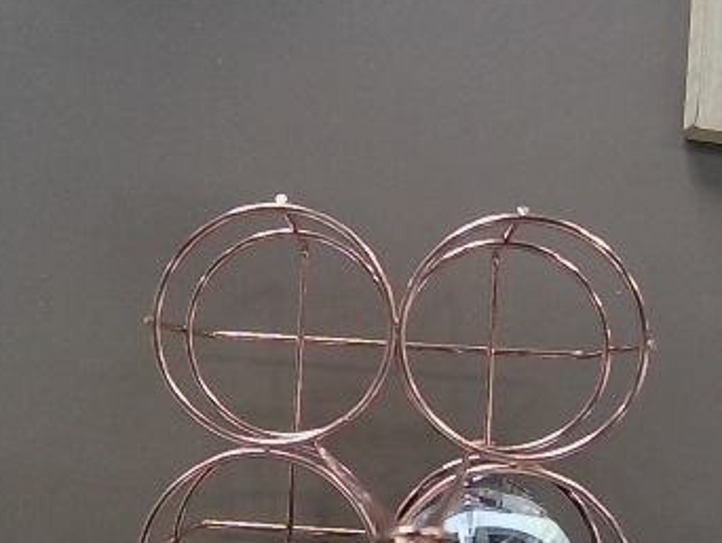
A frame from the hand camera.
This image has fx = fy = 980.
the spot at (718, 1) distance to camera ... 50.9 centimetres
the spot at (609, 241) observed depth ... 49.5 centimetres
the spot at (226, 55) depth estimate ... 51.0 centimetres
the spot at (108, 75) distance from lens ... 50.6 centimetres
